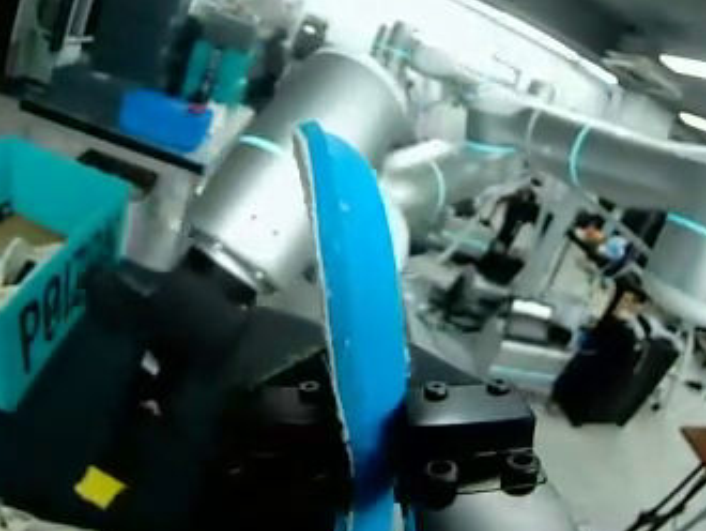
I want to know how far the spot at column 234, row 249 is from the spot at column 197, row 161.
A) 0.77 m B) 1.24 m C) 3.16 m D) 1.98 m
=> B
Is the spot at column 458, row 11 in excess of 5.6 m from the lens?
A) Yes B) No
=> B
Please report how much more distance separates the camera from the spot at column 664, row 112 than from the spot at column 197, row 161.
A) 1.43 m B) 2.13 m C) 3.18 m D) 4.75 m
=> C
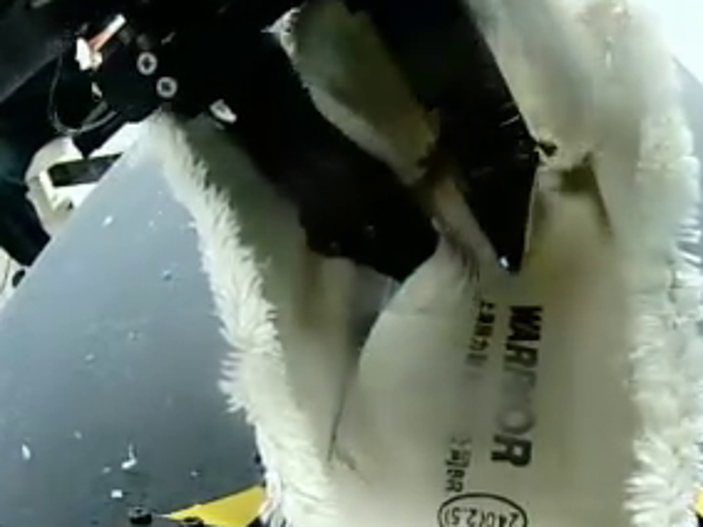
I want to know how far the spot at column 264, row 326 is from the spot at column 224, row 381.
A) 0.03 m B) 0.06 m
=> B
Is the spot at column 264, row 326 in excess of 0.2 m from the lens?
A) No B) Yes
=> A
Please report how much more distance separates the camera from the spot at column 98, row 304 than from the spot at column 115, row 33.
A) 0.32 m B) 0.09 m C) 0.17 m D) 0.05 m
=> B
